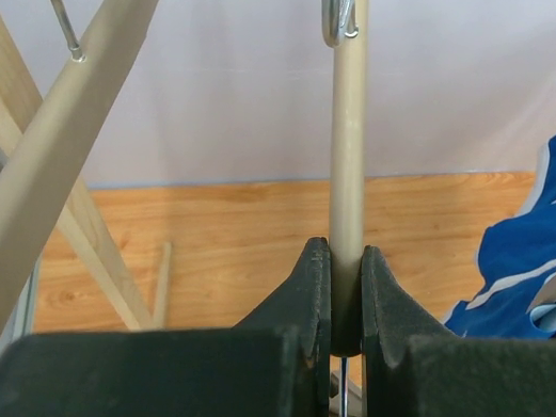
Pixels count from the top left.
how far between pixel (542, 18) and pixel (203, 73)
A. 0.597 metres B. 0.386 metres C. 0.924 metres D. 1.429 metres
B. 0.386 metres
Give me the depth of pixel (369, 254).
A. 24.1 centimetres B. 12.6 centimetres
B. 12.6 centimetres
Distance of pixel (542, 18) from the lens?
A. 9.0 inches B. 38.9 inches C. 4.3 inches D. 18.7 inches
D. 18.7 inches
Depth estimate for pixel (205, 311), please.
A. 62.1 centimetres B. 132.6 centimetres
A. 62.1 centimetres
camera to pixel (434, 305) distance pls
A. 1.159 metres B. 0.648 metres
B. 0.648 metres
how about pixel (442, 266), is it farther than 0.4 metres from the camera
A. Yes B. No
A. Yes
